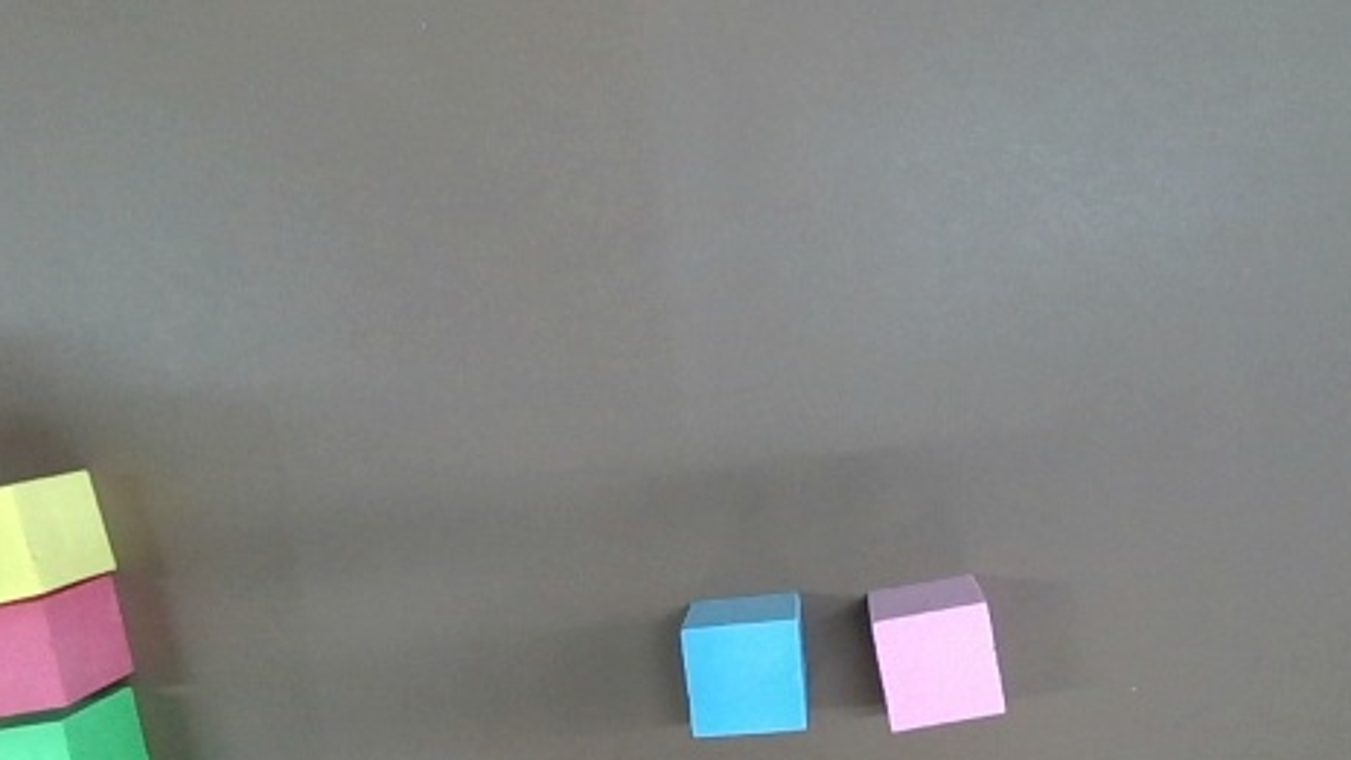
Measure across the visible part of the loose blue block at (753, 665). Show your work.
True span: about 6.5 cm
Opposite edges: (683, 671), (808, 661)
Apparent span = sqrt((808 - 683)^2 + (671 - 661)^2) = 125 px
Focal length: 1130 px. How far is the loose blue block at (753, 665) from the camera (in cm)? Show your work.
Distance from the camera = focal length * true span / apparent span = 1130 * 6.5 / 125 = 58.8 cm
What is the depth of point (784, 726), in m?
0.591
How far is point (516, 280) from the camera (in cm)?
62.1
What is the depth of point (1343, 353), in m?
0.609
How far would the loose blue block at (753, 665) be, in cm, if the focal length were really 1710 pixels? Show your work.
Distance from the camera = focal length * true span / apparent span = 1710 * 6.5 / 125 = 88.9 cm
